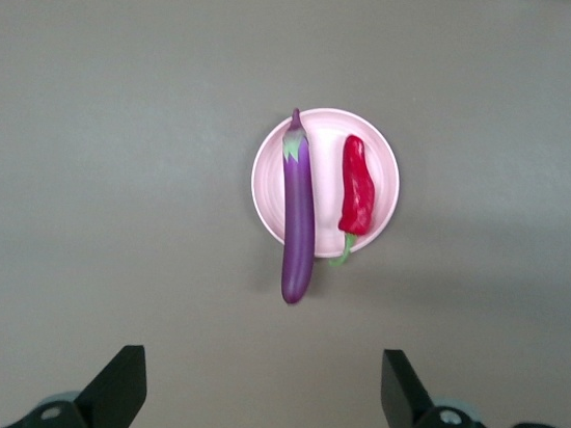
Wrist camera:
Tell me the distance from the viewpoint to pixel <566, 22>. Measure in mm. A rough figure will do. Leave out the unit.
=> 533
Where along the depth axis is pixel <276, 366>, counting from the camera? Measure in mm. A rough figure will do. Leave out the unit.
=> 587
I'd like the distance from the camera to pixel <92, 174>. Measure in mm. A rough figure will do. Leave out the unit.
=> 586
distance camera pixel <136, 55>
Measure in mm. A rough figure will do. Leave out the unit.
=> 571
